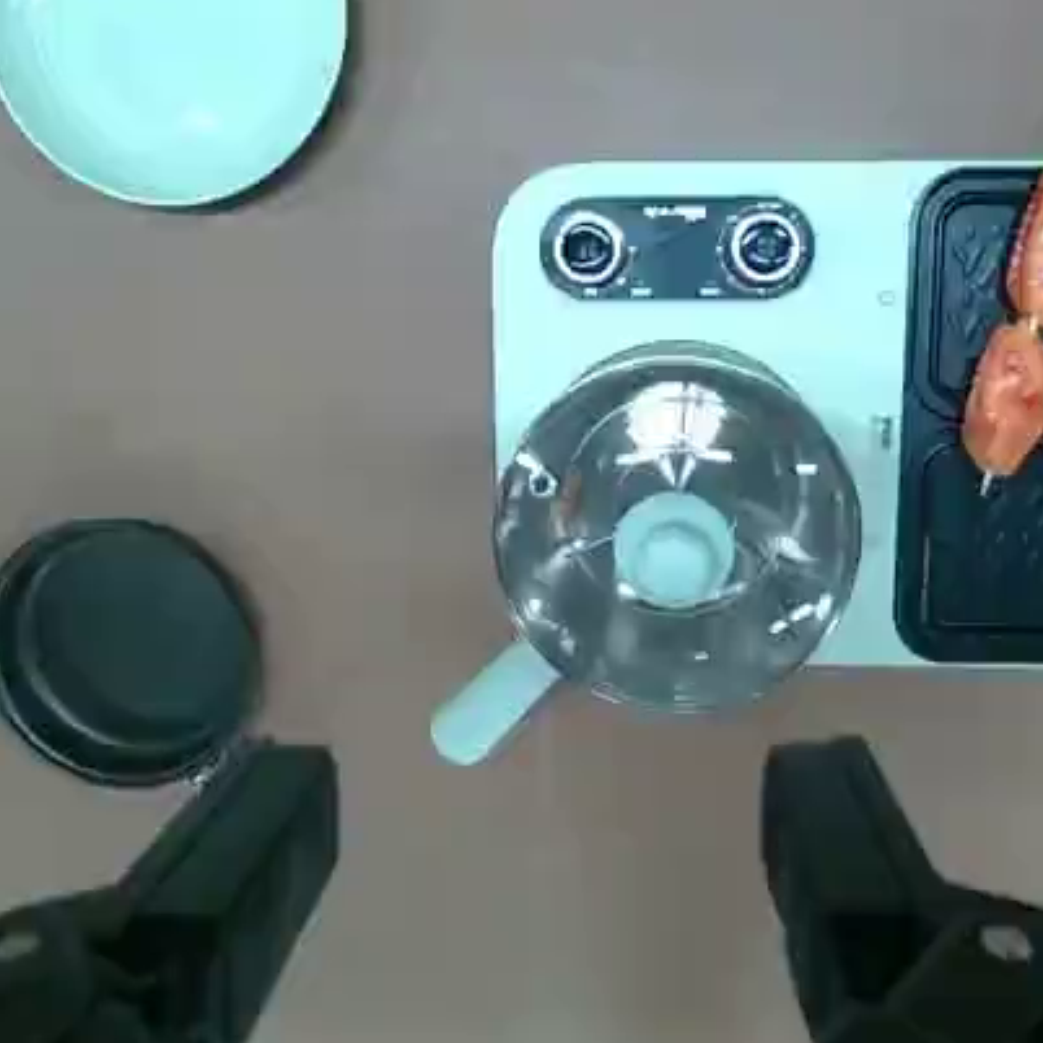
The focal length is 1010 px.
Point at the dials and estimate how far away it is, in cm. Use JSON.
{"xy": [678, 247], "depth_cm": 49.6}
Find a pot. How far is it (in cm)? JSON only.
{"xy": [678, 592], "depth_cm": 39.8}
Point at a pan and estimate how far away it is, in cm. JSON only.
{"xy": [123, 647], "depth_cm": 59.9}
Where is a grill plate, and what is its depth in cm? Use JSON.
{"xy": [1041, 551], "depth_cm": 51.6}
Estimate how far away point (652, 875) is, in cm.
60.9
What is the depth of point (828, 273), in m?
0.495
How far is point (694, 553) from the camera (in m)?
0.398
